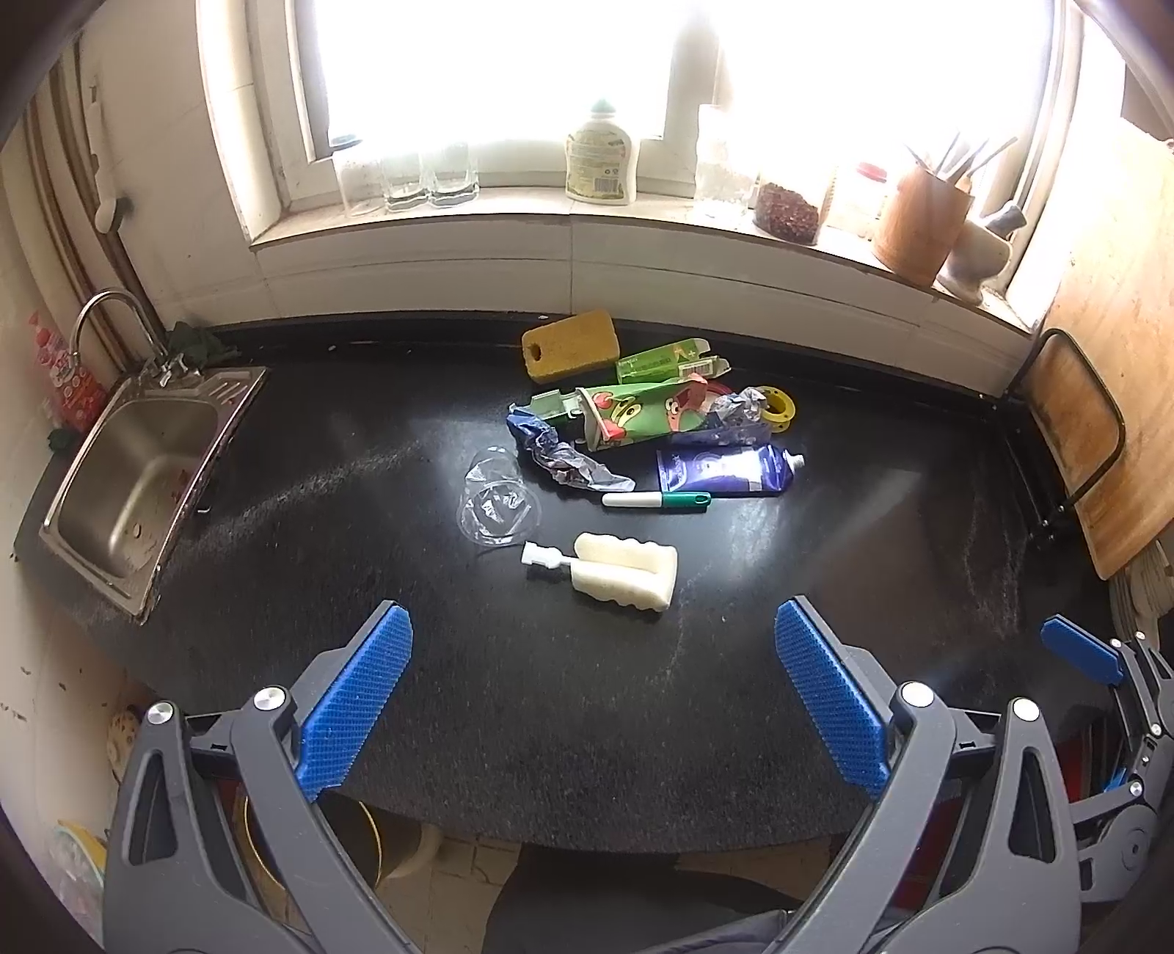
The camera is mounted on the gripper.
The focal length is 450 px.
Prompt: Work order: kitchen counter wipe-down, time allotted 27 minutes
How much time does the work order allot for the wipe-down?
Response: 27 minutes

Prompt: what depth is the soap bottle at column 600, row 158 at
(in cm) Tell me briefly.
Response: That's 37.6cm.

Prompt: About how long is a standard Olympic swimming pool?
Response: An Olympic swimming pool is 50 metres long.

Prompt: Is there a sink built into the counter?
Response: Yes, there is a metal sink set into the left side of the counter.

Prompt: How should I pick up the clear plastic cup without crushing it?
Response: Grip it lightly by the sides.

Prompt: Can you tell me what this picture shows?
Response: A gripper with blue pads reaches over a dark kitchen counter holding a sponge, a marker, a tube, a brush and crumpled packaging, with a bright window behind.

